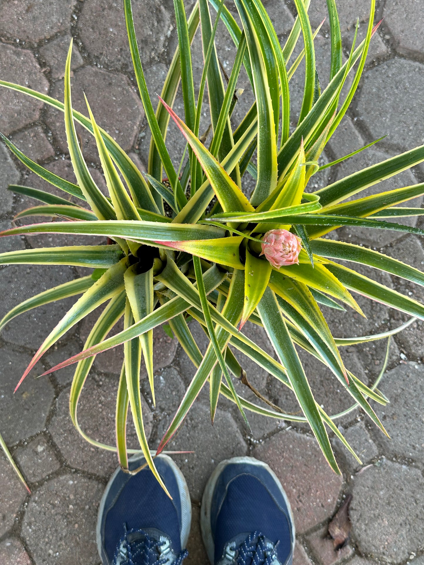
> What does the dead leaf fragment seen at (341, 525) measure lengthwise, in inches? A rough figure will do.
3 inches
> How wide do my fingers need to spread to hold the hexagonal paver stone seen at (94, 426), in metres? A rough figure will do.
0.12 metres
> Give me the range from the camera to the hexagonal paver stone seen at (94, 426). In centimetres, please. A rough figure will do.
59 centimetres
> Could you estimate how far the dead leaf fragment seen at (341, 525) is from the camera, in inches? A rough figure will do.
23 inches
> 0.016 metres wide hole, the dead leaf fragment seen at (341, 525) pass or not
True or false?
false
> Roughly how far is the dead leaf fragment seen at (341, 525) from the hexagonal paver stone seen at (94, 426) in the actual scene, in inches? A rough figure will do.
13 inches
